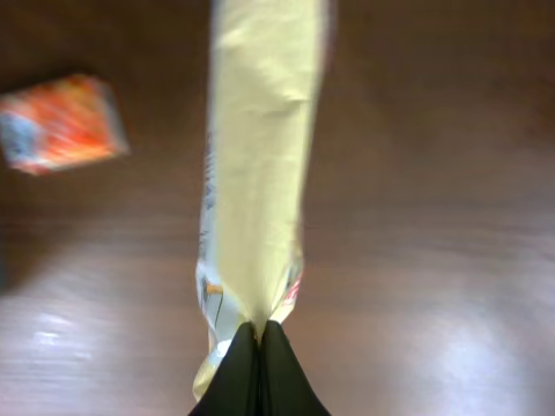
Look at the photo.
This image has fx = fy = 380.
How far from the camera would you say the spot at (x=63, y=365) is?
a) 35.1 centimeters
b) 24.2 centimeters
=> a) 35.1 centimeters
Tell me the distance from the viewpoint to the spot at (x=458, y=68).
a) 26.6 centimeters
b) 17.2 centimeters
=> a) 26.6 centimeters
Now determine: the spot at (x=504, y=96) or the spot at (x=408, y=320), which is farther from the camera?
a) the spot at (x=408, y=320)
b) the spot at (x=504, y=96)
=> a) the spot at (x=408, y=320)
